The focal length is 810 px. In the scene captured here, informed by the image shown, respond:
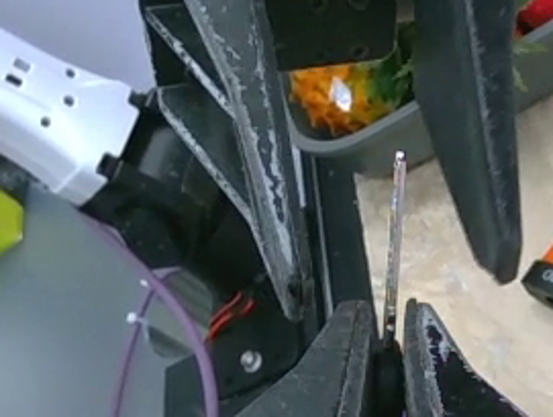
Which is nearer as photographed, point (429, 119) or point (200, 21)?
point (200, 21)

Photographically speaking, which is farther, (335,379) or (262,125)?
(262,125)

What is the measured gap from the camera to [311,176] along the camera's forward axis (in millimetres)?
608

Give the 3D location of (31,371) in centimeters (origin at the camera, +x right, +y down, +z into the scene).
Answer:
(-19.8, 13.3, 69.1)

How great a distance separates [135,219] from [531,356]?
24.0cm

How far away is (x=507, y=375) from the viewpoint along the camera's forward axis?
0.413m

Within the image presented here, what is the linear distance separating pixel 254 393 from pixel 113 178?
16.0 centimetres

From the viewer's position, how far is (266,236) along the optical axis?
0.146m

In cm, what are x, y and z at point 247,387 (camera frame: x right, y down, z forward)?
(-1.7, 11.3, 51.5)

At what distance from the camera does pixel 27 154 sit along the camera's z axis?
468 mm

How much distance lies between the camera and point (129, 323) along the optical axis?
25.19 inches

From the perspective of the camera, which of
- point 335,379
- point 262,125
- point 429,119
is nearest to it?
point 335,379

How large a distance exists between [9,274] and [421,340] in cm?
74.3

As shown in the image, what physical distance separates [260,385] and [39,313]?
0.956 feet

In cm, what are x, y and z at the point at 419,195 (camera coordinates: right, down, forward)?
(9.5, -0.9, 52.7)

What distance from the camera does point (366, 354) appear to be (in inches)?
4.39

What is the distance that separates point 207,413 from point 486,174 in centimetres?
40.4

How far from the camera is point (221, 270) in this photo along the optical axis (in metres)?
0.544

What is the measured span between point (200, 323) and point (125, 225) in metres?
0.118

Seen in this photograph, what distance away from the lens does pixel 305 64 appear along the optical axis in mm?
204

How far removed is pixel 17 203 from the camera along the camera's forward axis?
0.853 meters

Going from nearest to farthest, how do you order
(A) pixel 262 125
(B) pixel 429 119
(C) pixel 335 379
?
(C) pixel 335 379 → (A) pixel 262 125 → (B) pixel 429 119
